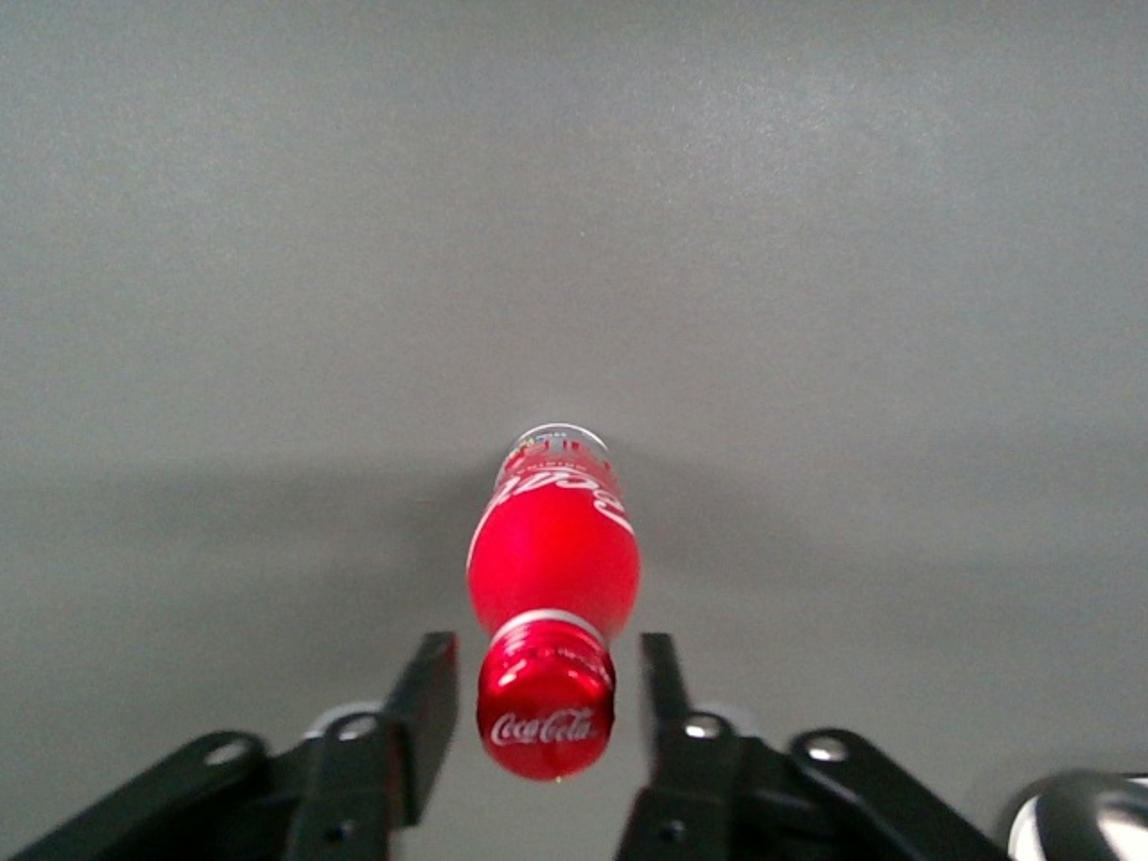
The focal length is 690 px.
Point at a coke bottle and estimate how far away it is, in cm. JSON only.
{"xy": [551, 565], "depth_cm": 15.9}
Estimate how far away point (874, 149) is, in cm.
29.1
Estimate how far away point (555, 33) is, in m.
0.278
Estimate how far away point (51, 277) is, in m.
0.284
